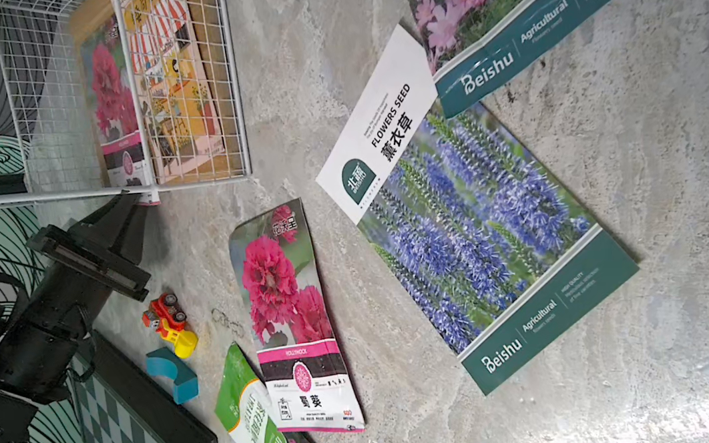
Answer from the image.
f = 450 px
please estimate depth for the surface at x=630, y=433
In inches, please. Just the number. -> 8.3
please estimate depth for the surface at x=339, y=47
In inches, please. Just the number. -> 11.4
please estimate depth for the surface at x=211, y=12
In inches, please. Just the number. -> 13.9
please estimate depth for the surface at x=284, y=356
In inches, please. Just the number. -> 15.1
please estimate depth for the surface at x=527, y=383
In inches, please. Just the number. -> 9.5
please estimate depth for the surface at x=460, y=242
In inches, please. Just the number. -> 10.0
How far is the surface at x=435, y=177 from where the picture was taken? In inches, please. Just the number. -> 10.2
